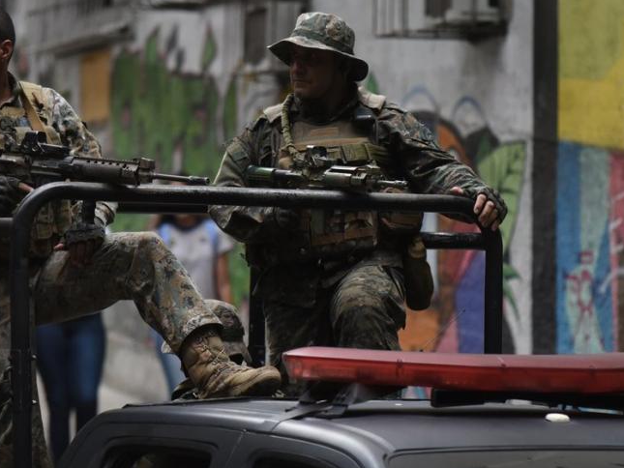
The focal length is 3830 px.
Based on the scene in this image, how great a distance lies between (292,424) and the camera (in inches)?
301

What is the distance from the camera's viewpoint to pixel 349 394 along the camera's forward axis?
7.75 metres

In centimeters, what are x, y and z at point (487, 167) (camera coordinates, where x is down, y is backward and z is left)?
(-39, -2232, -102)

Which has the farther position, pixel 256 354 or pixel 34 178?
pixel 256 354

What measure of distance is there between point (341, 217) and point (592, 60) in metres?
9.33

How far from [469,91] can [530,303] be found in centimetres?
190

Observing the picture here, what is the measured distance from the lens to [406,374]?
7.67 meters

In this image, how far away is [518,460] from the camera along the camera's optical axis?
7.35 m

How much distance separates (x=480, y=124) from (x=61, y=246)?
11940 millimetres

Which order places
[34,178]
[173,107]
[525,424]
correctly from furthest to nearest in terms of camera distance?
[173,107], [34,178], [525,424]

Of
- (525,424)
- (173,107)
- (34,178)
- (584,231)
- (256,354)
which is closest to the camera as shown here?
(525,424)

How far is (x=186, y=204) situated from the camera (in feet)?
35.1

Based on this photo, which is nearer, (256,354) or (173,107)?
(256,354)

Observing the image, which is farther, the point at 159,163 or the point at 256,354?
the point at 159,163

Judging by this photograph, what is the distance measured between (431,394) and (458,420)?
0.25 m

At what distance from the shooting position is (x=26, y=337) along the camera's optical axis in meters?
9.11

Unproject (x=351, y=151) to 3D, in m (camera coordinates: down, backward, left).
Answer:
(-0.25, -11.44, -0.12)

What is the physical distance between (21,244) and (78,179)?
1.90 ft

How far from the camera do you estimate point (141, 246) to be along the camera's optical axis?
1046cm

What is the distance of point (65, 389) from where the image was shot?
20746 millimetres

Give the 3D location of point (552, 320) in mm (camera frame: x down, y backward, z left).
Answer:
(478, -21133, -1330)

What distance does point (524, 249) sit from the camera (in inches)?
849

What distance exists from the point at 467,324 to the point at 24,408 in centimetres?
1383
